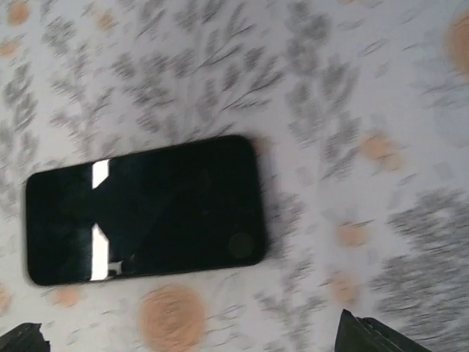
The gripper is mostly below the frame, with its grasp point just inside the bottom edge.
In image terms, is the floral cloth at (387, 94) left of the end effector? no
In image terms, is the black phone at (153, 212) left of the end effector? yes
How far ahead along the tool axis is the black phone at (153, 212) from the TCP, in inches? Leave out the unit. 4.5
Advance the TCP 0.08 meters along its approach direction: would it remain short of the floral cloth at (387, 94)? yes
